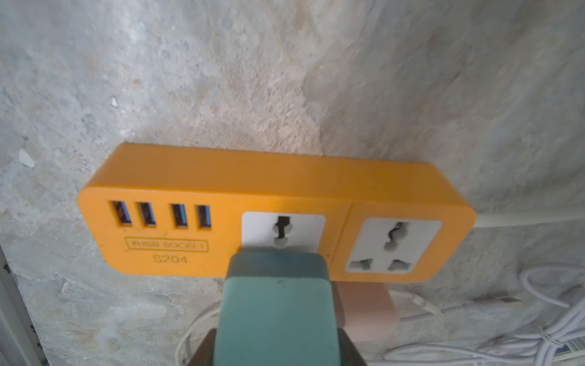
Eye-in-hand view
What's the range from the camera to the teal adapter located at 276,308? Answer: 7.6 cm
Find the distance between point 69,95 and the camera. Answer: 9.4 cm
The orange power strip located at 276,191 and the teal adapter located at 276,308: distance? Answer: 3.7 cm
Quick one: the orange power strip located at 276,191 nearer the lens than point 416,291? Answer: yes
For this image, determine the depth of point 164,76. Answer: 9.4 cm
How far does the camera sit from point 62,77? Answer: 9.0 cm
